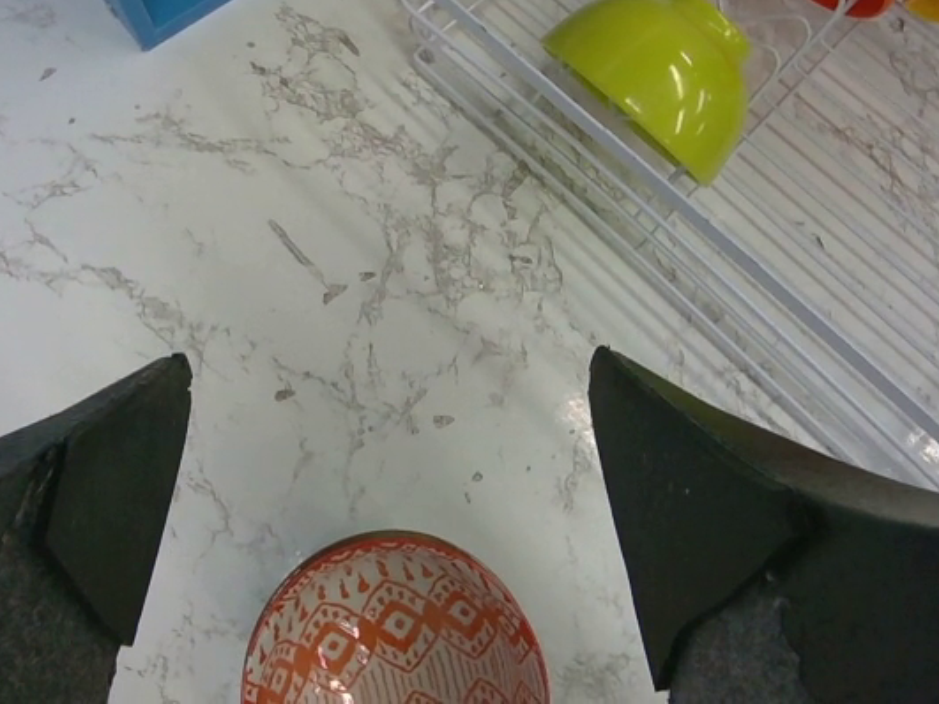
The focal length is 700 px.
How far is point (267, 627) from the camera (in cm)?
26.8
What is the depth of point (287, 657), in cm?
28.8
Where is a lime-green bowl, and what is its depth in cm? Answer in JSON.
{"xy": [662, 53], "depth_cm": 30.2}
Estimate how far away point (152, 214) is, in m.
0.400
